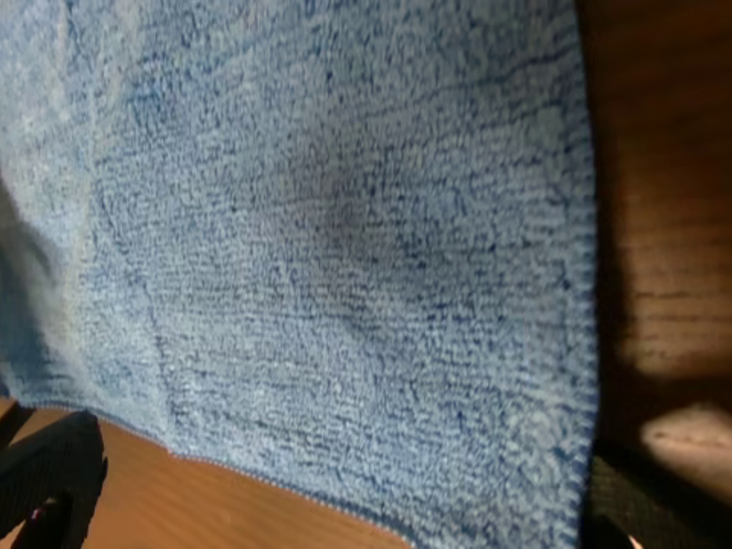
farther of point (199, 170) and point (380, 99) = point (199, 170)
distant one of point (569, 417), point (183, 43) = point (183, 43)
point (462, 522) z distance from camera (cm) = 11
lens-to-point (206, 90) distance (cm) = 13
